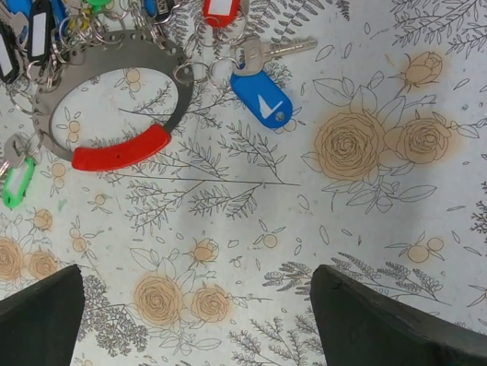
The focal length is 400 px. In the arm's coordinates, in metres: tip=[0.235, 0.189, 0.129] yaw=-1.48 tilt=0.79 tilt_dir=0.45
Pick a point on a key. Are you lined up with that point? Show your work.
Key: pixel (256, 53)
Where the gripper would land, going straight down: (262, 226)
Offset right in the picture ≈ -0.005 m
Offset up in the picture ≈ 0.111 m
Picture right, in the arm's axes = (cos(yaw), sin(yaw)) = (cos(-1.48), sin(-1.48)) = (0.091, -0.996)
Picture up, in the arm's axes = (-sin(yaw), cos(yaw)) = (0.996, 0.091)
Move = offset right × picture right + offset up × picture up = -0.005 × (0.091, -0.996) + 0.111 × (0.996, 0.091) = (0.110, 0.015) m
Goal = tip + move = (0.235, 0.189) + (0.110, 0.015) = (0.345, 0.204) m
Distance to move = √(0.110² + 0.015²) = 0.111 m
Lined up (within 0.02 m)? 0.111 ≥ 0.02, so no
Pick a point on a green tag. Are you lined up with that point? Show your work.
Green tag: pixel (20, 174)
Where the gripper would land, going straight down: (262, 226)
Offset right in the picture ≈ -0.198 m
Offset up in the picture ≈ 0.034 m
Picture right, in the arm's axes = (cos(yaw), sin(yaw)) = (cos(-1.48), sin(-1.48)) = (0.091, -0.996)
Picture up, in the arm's axes = (-sin(yaw), cos(yaw)) = (0.996, 0.091)
Move = offset right × picture right + offset up × picture up = -0.198 × (0.091, -0.996) + 0.034 × (0.996, 0.091) = (0.016, 0.200) m
Goal = tip + move = (0.235, 0.189) + (0.016, 0.200) = (0.251, 0.389) m
Distance to move = √(0.016² + 0.200²) = 0.201 m
Lined up (within 0.02 m)? 0.201 ≥ 0.02, so no
